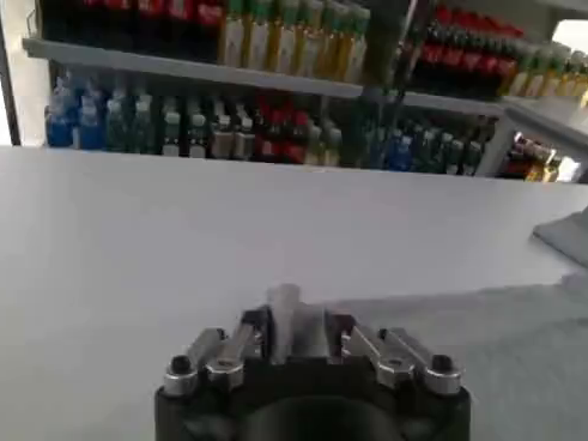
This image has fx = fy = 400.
the point at (74, 100) distance from the shirt near (562, 346) (centimeters): 120.2
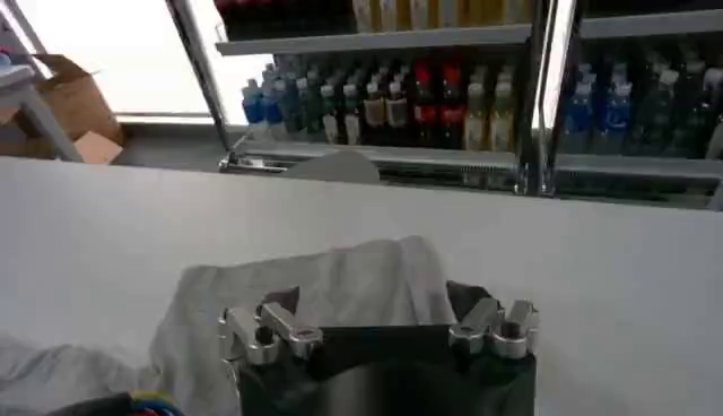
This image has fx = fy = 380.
the point at (359, 42) distance from the sleeve cloth near (329, 277) (centimeters): 88.7
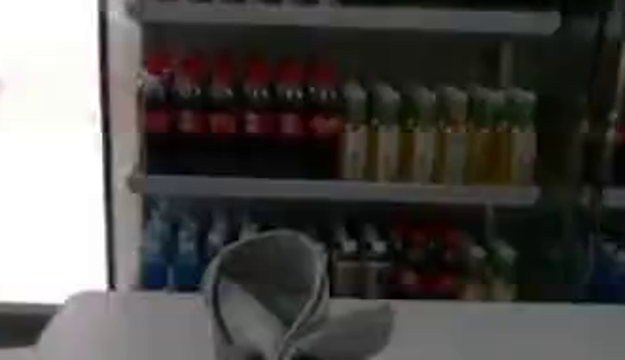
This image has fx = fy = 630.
the point at (417, 12) distance from the point at (442, 330) (centimeters): 89.4
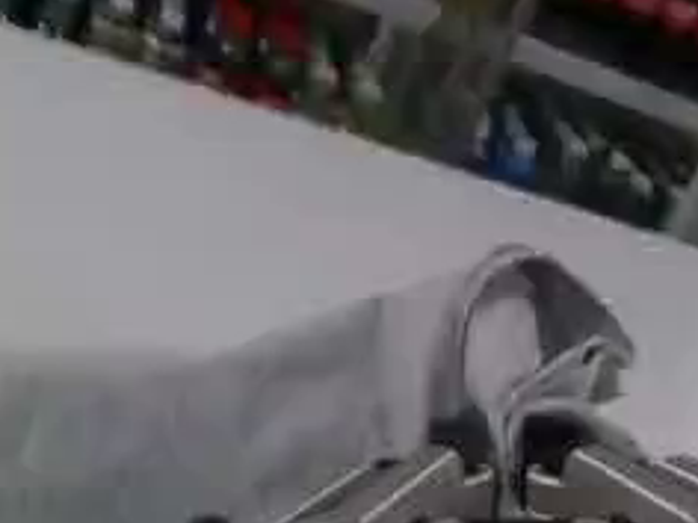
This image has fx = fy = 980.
the point at (1, 450) distance from the point at (258, 305) (centimeters): 15.5
